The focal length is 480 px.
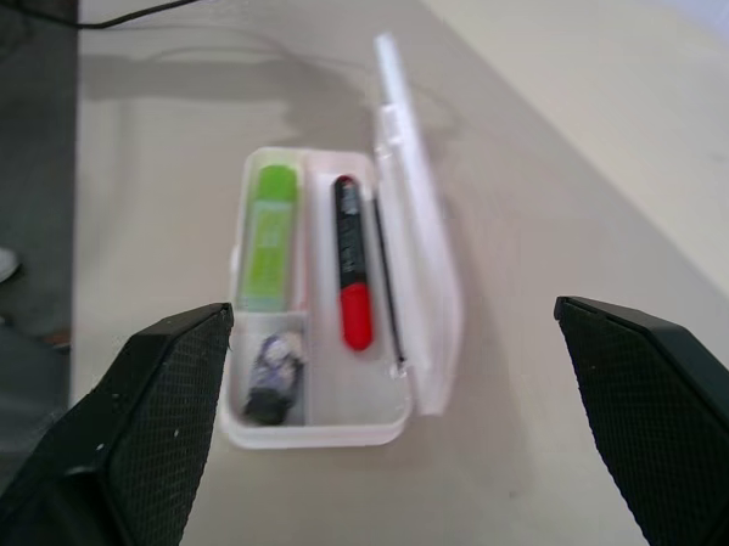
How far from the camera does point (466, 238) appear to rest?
308 mm

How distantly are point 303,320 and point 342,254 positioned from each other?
1.85 inches

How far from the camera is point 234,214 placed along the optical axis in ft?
0.98

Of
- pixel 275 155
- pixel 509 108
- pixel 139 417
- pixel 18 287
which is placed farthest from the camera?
pixel 18 287

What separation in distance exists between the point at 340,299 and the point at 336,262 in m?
0.03

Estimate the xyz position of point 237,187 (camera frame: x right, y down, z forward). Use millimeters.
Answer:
(-83, -56, 314)

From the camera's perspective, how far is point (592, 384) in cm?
8.8

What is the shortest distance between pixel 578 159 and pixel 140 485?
39.4 cm

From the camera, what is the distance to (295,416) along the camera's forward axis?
0.731 feet

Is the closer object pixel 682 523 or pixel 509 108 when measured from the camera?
pixel 682 523

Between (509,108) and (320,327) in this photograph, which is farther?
(509,108)

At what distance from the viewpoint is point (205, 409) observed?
84 millimetres

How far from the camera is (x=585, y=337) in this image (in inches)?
3.57

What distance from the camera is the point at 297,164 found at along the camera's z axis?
32.6 cm

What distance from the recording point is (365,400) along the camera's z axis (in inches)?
9.11

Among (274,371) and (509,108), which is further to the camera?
(509,108)

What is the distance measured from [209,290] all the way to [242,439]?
8.8 cm

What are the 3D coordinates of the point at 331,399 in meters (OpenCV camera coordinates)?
(-0.016, 0.061, 0.229)

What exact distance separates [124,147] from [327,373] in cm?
21.3

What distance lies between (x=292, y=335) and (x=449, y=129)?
22.5 cm

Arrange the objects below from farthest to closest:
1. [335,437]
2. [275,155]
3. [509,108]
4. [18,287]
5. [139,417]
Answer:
[18,287], [509,108], [275,155], [335,437], [139,417]

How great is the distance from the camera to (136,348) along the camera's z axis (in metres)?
0.07

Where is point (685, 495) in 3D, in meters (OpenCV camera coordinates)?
(0.043, 0.030, 0.064)
